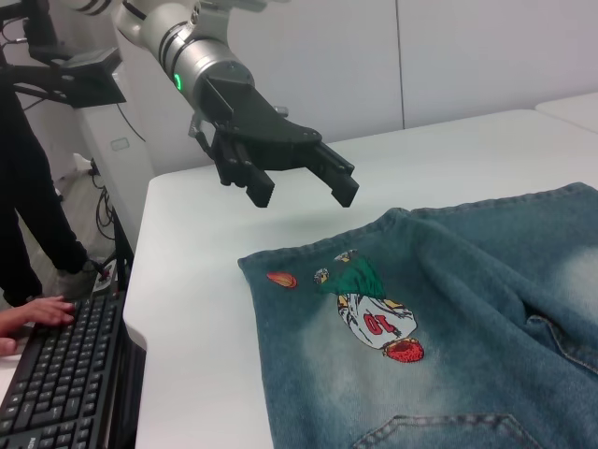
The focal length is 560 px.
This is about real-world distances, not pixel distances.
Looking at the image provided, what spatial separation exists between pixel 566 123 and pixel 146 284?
588 mm

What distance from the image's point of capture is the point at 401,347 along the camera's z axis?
14.89 inches

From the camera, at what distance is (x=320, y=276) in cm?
47.8

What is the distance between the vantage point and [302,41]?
2.591 ft

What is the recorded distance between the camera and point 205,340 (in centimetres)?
42.6

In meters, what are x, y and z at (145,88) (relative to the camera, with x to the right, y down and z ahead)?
(-0.215, -0.185, 0.766)

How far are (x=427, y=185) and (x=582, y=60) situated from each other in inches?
16.84

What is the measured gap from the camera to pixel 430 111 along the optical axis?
0.862 meters

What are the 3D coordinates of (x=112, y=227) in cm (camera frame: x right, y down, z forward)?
(-55.4, 0.5, 163.6)

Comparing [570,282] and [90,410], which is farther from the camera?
[90,410]

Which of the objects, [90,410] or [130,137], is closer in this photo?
[90,410]

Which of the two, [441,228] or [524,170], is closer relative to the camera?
[441,228]

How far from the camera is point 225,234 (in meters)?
0.596

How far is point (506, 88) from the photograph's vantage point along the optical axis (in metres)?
0.871

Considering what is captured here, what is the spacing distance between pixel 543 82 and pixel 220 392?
0.738 metres

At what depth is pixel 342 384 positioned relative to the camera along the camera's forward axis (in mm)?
352

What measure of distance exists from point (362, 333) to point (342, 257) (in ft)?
0.369

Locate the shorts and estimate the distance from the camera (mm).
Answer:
(486, 327), 370 mm
